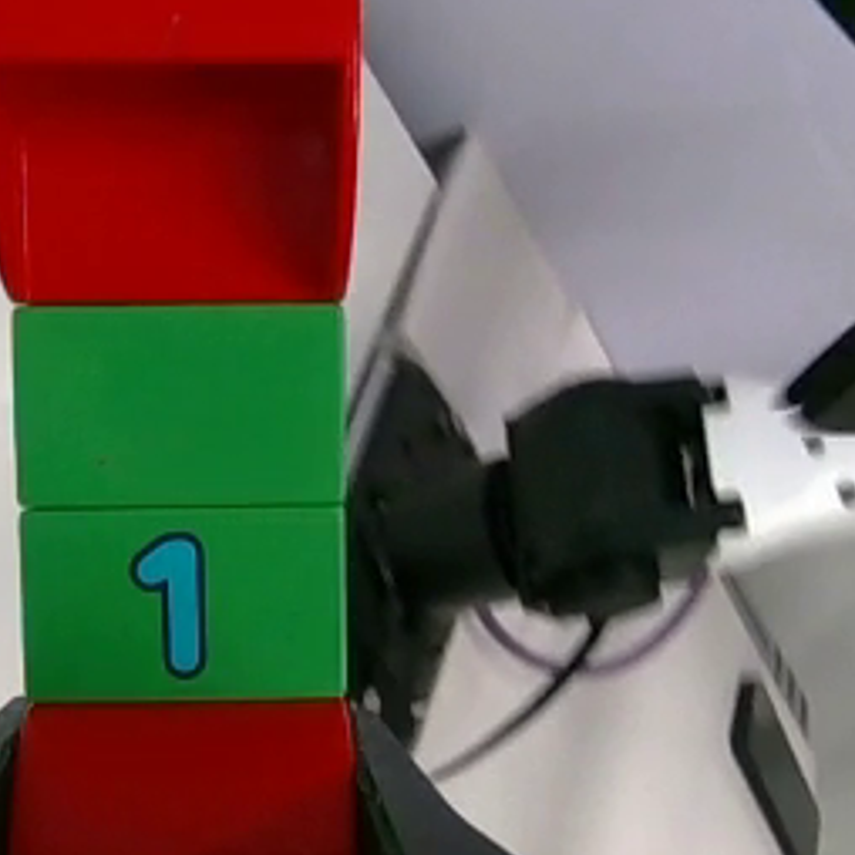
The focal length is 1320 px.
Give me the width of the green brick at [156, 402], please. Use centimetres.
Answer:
1.8
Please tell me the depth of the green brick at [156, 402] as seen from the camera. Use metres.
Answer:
0.122
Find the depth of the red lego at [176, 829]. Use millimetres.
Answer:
118
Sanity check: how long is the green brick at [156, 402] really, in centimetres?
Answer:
3.0
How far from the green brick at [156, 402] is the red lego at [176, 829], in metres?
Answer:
0.039
